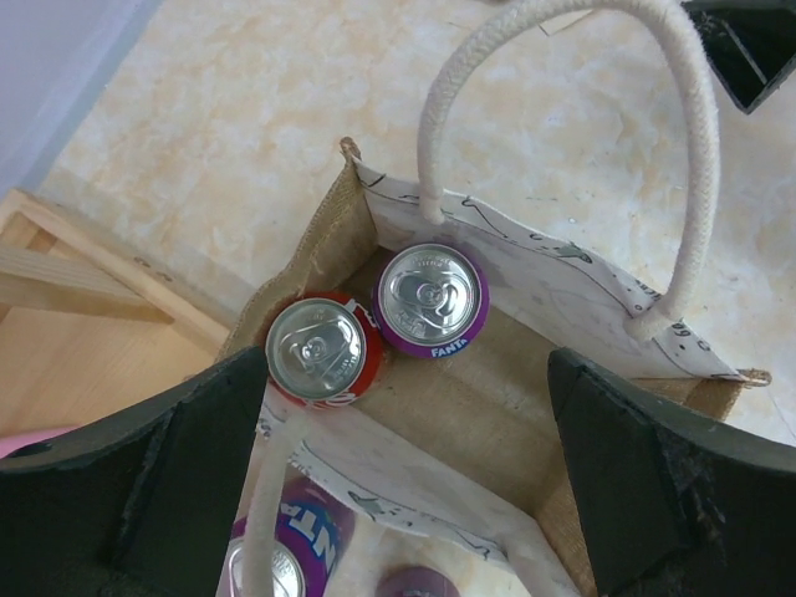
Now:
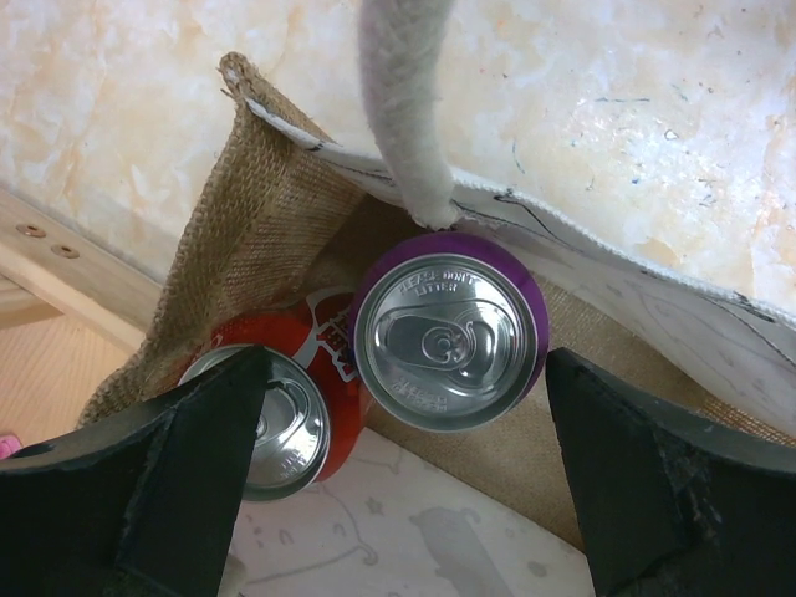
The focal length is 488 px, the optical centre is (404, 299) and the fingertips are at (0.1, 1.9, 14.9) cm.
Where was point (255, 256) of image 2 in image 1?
[328, 252]
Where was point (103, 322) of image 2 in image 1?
[194, 318]
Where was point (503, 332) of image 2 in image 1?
[462, 293]
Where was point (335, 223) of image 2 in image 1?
[361, 256]
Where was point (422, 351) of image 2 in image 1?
[417, 296]
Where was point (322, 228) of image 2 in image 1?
[355, 256]
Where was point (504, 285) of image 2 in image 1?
[466, 266]
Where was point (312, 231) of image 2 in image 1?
[350, 255]
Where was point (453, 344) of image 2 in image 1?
[434, 294]
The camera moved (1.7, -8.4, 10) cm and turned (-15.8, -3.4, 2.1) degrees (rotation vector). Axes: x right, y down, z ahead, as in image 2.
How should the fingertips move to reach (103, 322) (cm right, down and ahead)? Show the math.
In image 1: (194, 318)
Lens distortion: small
Corrected for the turn = (194, 318) rotated by (15.8, 3.4, -2.1) degrees = (221, 190)
Parallax in y = 190 - 322 = -132 px
Pixels from centre = 190 - 299 = -109 px
Depth = (focal length · move down - pixels from centre · move ahead) / parallax = (488 · (-8.4) - (-109) · 10) / (-132) = (-4099.2 - (-1090)) / (-132) = -3009.2 / (-132) = 22.8 cm
Right of the camera = (x - centre x) · depth / focal length = (103 - 404) · 22.8 / 488 = -14.1 cm
Down from the camera = (y - centre y) · depth / focal length = (322 - 299) · 22.8 / 488 = 1.1 cm
Offset = (right, down, depth) - fingertips = (-14.1, 1.1, 22.8) - (0.1, 1.9, 14.9) = (-14.2, -0.8, 7.9) cm
If I closed now, would that point be between the fingertips? no
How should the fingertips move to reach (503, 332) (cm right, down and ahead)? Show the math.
In image 1: (462, 293)
Lens distortion: small
Corrected for the turn = (462, 293) rotated by (15.8, 3.4, -2.1) degrees = (492, 151)
Parallax in y = 151 - 332 = -181 px
Pixels from centre = 151 - 299 = -148 px
Depth = (focal length · move down - pixels from centre · move ahead) / parallax = (488 · (-8.4) - (-148) · 10) / (-181) = (-4099.2 - (-1480)) / (-181) = -2619.2 / (-181) = 14.5 cm
Right of the camera = (x - centre x) · depth / focal length = (503 - 404) · 14.5 / 488 = 2.9 cm
Down from the camera = (y - centre y) · depth / focal length = (332 - 299) · 14.5 / 488 = 1.0 cm
Offset = (right, down, depth) - fingertips = (2.9, 1.0, 14.5) - (0.1, 1.9, 14.9) = (2.8, -0.9, -0.4) cm
If I closed now, would that point be between the fingertips? maybe
